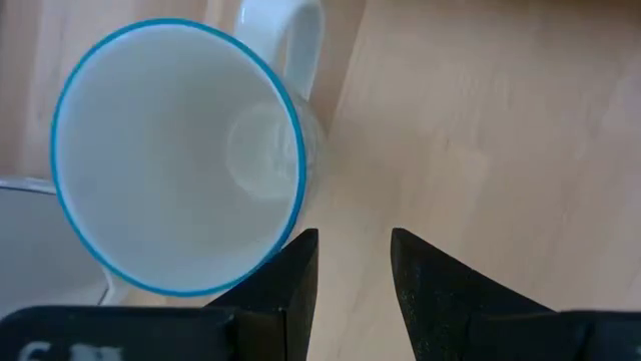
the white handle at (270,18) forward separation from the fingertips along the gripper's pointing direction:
22 mm
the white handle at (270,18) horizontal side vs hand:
left
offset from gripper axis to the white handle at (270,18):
left by 27 mm, up by 70 mm
